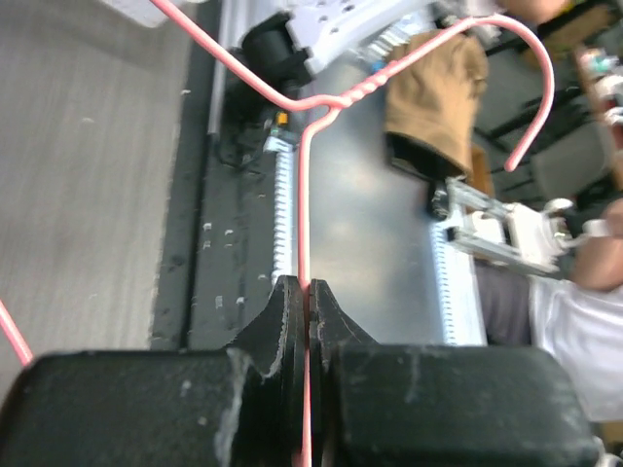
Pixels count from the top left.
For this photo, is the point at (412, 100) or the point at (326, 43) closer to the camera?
the point at (326, 43)

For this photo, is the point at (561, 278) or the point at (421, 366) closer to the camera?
the point at (421, 366)

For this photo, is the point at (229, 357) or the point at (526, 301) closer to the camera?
the point at (229, 357)

